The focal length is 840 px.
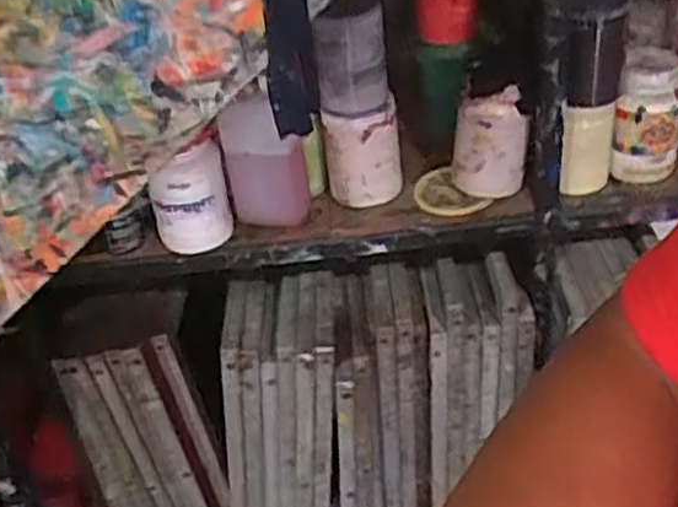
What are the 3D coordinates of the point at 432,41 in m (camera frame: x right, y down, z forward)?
(0.124, -0.281, 1.095)

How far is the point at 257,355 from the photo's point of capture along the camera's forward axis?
3.784ft

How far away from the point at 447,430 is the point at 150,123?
0.74 metres

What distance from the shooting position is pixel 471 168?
1097 millimetres

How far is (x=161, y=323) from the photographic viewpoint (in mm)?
1289

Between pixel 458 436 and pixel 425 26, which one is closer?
pixel 425 26

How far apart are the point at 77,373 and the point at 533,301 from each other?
2.097 feet

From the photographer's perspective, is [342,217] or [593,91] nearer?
[593,91]

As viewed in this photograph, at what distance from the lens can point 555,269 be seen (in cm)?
116.4

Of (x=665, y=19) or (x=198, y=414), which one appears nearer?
(x=665, y=19)

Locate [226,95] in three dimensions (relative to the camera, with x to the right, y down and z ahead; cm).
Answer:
(-10.5, -14.8, 78.1)

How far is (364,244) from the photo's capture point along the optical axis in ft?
3.74

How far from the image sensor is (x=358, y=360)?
1.15 m

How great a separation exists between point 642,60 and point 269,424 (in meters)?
0.71

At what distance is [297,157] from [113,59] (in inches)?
14.53

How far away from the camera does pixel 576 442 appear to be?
0.32 m

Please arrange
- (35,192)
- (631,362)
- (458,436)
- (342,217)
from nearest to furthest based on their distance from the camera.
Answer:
(631,362), (35,192), (342,217), (458,436)

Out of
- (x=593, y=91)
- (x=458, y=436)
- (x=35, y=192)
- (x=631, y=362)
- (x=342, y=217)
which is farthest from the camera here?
(x=458, y=436)

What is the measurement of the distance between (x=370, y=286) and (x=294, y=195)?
196 mm

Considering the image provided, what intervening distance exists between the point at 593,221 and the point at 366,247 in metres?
0.31

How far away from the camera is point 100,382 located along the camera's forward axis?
1.15 m

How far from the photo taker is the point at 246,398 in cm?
119.0

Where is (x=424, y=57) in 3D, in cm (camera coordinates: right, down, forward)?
(11.2, -25.9, 109.3)
